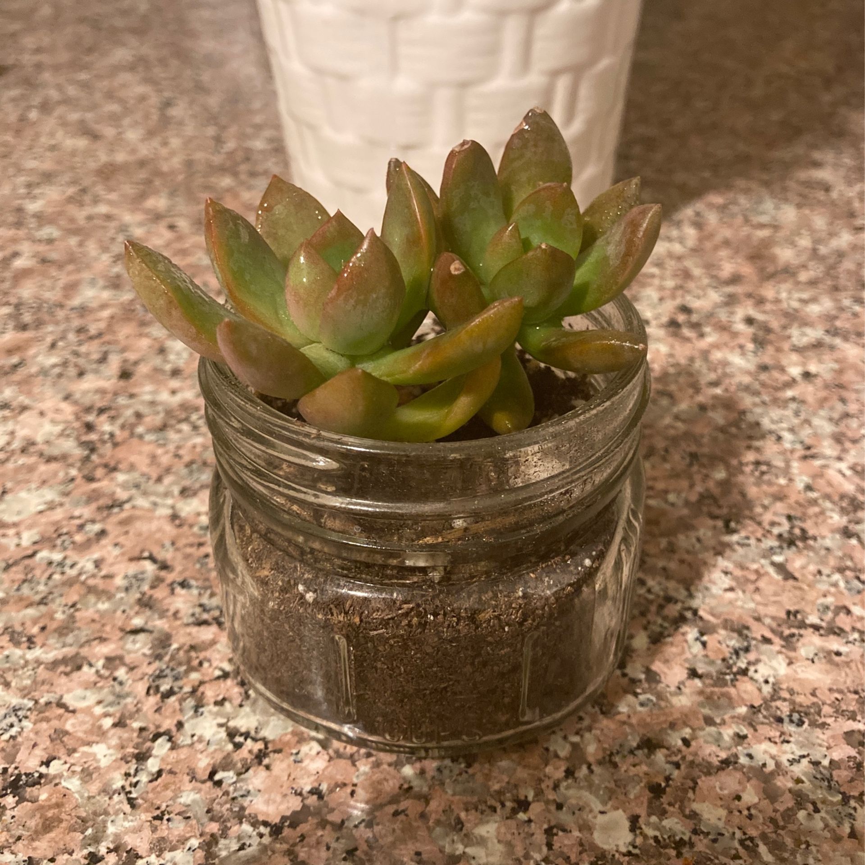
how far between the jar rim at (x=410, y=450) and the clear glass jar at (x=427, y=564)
23 millimeters
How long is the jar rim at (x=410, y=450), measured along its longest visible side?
67 millimeters
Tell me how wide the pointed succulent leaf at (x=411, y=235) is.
8 millimeters
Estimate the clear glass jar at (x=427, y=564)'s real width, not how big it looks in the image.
69 millimeters
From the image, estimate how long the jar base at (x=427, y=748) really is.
58 millimeters
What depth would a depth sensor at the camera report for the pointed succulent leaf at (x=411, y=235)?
206 millimeters
